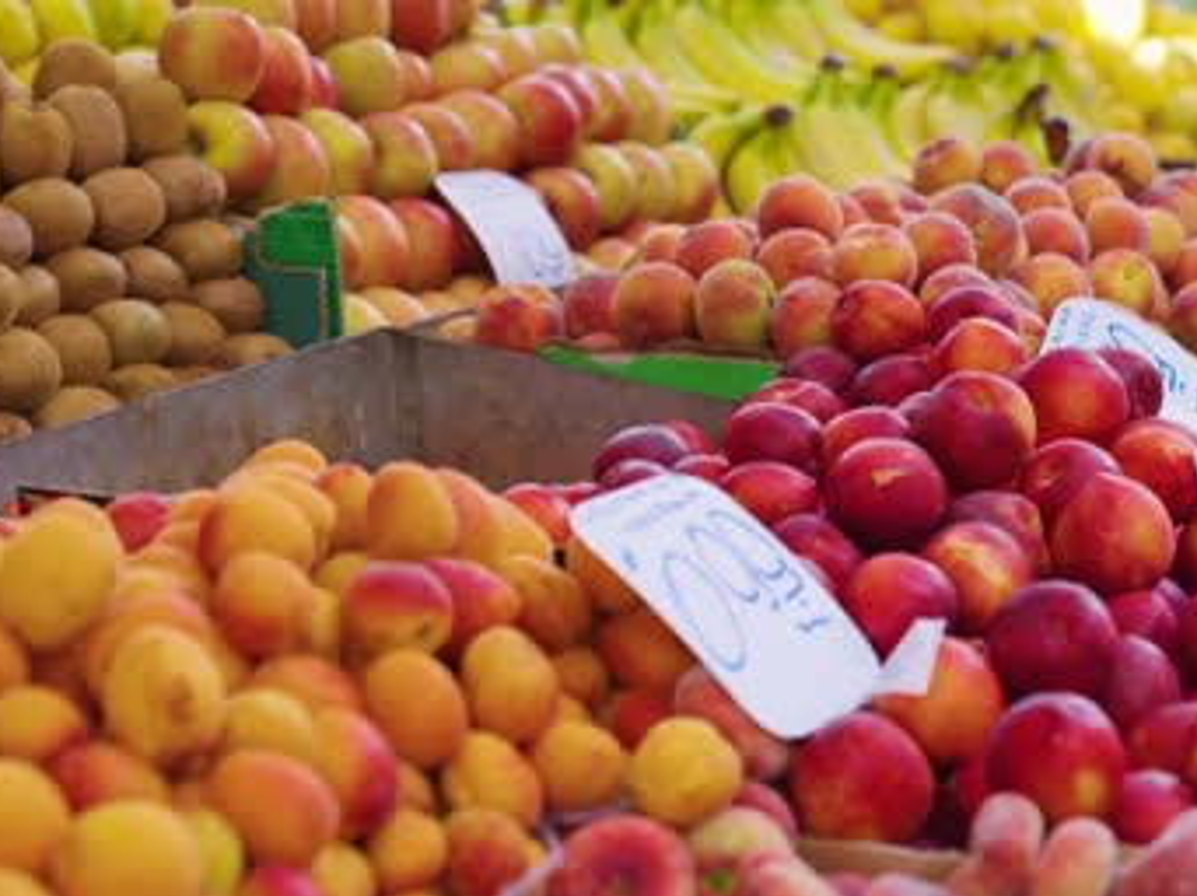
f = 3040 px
**Could you estimate how far the price tag on stick at pixel (747, 603) is from the camera in inches?**
42.3

